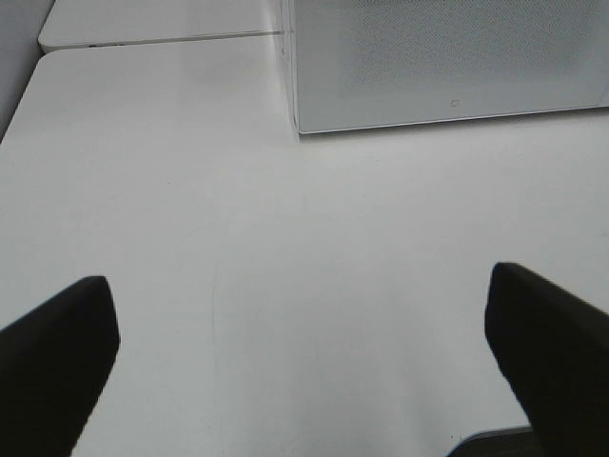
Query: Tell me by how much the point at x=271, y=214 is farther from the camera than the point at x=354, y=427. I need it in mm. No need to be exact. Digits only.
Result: 138
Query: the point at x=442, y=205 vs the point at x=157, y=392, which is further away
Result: point at x=442, y=205
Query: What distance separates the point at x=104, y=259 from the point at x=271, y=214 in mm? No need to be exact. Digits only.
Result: 163
